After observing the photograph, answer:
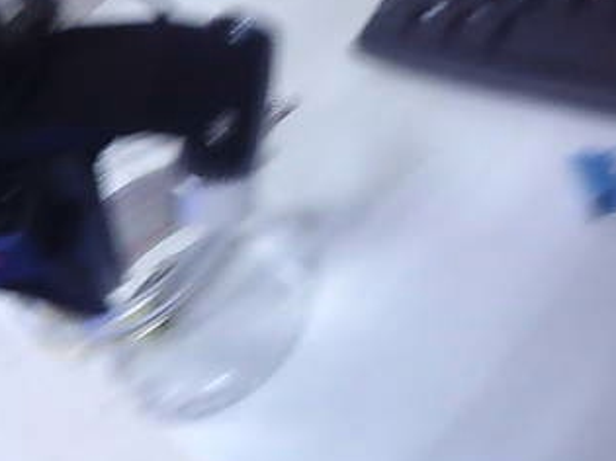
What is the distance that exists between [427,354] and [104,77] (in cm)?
14.5

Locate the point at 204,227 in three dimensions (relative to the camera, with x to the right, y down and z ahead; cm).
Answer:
(-3.1, -0.1, 26.3)

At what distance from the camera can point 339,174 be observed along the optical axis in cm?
39.7

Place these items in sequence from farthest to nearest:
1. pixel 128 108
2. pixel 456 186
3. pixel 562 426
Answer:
pixel 456 186, pixel 562 426, pixel 128 108

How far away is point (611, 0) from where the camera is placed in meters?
0.353

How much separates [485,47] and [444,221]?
0.078m

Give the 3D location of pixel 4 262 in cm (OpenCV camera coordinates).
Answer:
(-9.3, 1.0, 26.8)

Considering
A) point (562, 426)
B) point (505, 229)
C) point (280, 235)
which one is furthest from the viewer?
point (280, 235)

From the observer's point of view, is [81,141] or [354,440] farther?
[354,440]

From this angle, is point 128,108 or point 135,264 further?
point 135,264

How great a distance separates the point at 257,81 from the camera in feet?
0.843

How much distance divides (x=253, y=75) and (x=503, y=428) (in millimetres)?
135

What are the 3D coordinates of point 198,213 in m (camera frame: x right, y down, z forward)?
(-0.032, -0.005, 0.259)

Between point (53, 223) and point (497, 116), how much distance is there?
0.195 meters

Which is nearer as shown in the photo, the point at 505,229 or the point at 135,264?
the point at 505,229

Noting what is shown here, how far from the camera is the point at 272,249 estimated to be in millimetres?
384

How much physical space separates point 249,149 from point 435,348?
0.111 m

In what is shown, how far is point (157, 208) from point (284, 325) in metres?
0.100

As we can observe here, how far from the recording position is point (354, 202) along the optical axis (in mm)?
381

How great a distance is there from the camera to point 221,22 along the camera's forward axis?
0.892ft

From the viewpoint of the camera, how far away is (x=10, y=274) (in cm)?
28.1

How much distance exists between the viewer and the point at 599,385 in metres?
0.279

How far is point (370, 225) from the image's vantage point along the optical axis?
1.207 feet
